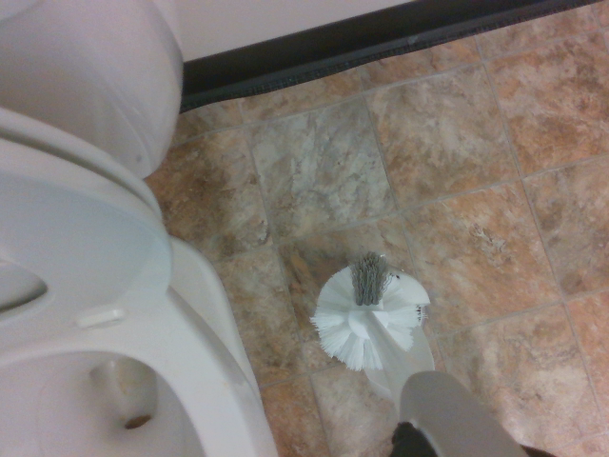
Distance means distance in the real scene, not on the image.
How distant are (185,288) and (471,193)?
0.461 m

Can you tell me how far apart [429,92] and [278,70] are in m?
0.244

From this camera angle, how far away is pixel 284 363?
861mm

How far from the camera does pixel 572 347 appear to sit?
0.860 metres

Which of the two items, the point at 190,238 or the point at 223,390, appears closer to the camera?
the point at 223,390

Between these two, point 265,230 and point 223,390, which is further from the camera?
point 265,230

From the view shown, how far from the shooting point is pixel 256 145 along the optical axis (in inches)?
35.98

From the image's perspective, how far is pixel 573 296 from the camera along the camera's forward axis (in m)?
0.873

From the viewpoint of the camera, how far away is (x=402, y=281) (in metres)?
0.710

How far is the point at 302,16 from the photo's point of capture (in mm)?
852

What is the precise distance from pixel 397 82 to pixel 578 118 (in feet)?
0.947

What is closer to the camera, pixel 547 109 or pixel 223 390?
pixel 223 390

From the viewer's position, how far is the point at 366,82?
928 millimetres

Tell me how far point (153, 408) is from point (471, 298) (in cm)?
48.0

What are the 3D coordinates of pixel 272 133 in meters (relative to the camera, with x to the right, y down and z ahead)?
(-0.053, -0.141, 0.917)

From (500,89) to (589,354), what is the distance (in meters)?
0.427

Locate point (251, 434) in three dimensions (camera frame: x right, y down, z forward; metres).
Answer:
(-0.046, 0.179, 0.489)

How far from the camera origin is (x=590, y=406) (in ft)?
2.777

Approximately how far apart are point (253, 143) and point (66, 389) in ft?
1.456

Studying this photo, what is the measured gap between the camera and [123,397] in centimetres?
76.4

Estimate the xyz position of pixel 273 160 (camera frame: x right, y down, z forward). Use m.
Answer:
(-0.051, -0.098, 0.910)
